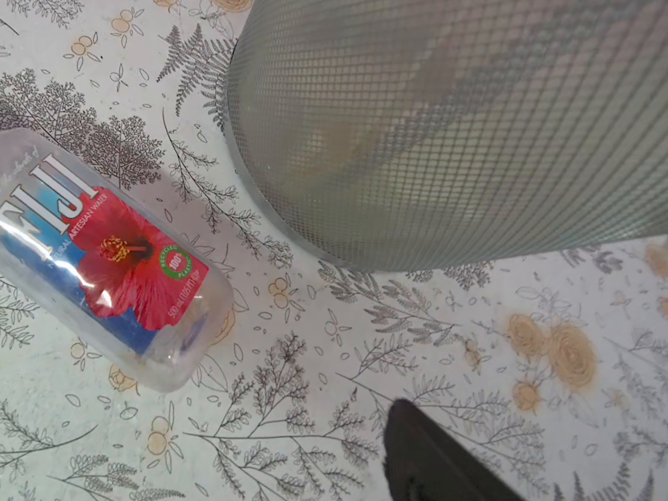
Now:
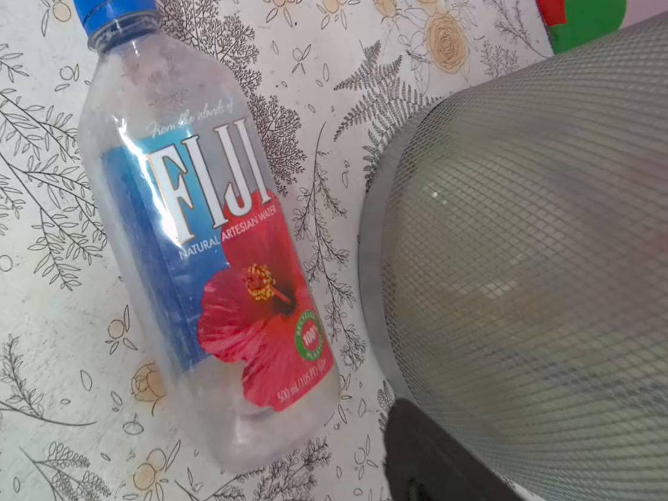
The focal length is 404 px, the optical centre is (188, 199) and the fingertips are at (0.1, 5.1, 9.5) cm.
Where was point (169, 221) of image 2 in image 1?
[31, 250]
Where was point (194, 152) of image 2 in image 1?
[22, 196]
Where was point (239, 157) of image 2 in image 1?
[58, 179]
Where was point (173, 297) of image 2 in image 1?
[67, 297]
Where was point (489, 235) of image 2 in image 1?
[290, 108]
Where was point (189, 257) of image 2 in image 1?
[58, 263]
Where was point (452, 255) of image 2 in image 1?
[275, 141]
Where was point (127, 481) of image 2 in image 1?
[144, 454]
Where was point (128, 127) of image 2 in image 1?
out of view
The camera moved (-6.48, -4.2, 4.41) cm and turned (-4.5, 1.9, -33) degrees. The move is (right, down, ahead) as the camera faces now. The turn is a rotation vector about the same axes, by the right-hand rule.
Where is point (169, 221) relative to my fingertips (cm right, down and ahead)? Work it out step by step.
Match in image 1: (31, 250)
Lens distortion: small
Without the rotation = (31, 250) rotated by (4.5, -1.9, 33) degrees = (22, 121)
Shift in x = 22 - 169 = -147 px
Pixels from centre = 22 - 188 = -166 px
Depth = (focal length · move right - pixels from centre · move ahead) / shift = (404 · (-6.48) - (-166) · 4.41) / (-147) = (-2617.92 - (-732.06)) / (-147) = -1885.86 / (-147) = 12.8 cm
Right of the camera = (x - centre x) · depth / focal length = (169 - 188) · 12.8 / 404 = -0.6 cm
Down from the camera = (y - centre y) · depth / focal length = (221 - 199) · 12.8 / 404 = 0.7 cm
Offset = (right, down, depth) - fingertips = (-0.6, 0.7, 12.8) - (0.1, 5.1, 9.5) = (-0.7, -4.4, 3.3) cm
Would closing now pinch that exact spot? no
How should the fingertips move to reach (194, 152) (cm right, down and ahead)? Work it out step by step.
Match in image 1: (22, 196)
Lens distortion: small
Without the rotation = (22, 196) rotated by (4.5, -1.9, 33) degrees = (43, 69)
Shift in x = 43 - 194 = -151 px
Pixels from centre = 43 - 188 = -145 px
Depth = (focal length · move right - pixels from centre · move ahead) / shift = (404 · (-6.48) - (-145) · 4.41) / (-151) = (-2617.92 - (-639.45)) / (-151) = -1978.47 / (-151) = 13.1 cm
Right of the camera = (x - centre x) · depth / focal length = (194 - 188) · 13.1 / 404 = 0.2 cm
Down from the camera = (y - centre y) · depth / focal length = (152 - 199) · 13.1 / 404 = -1.5 cm
Offset = (right, down, depth) - fingertips = (0.2, -1.5, 13.1) - (0.1, 5.1, 9.5) = (0.1, -6.6, 3.6) cm
Would closing now pinch that exact spot? no
